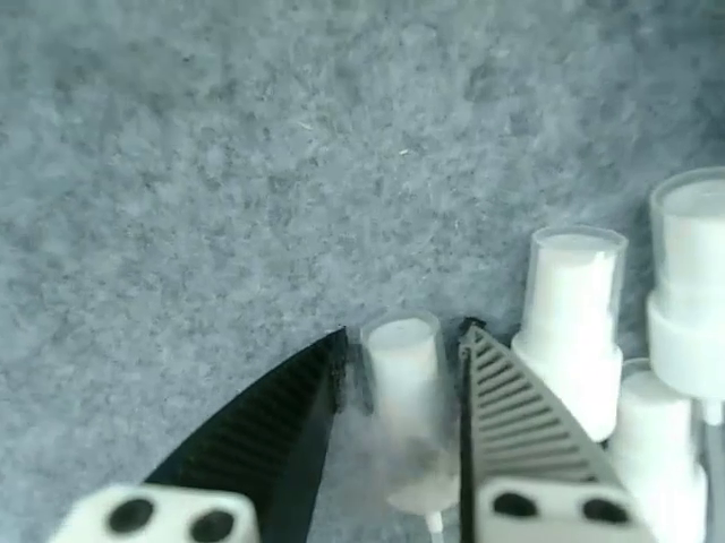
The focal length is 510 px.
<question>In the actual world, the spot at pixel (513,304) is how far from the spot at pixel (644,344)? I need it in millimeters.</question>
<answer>31 mm</answer>
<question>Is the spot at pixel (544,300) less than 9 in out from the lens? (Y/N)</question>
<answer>Y</answer>
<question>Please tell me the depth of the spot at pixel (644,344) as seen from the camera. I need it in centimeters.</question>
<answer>11.6 cm</answer>
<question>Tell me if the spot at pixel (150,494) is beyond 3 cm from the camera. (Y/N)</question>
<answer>Y</answer>
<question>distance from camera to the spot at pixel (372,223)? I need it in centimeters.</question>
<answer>10.9 cm</answer>
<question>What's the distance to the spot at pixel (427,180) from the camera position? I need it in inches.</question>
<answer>4.1 in</answer>
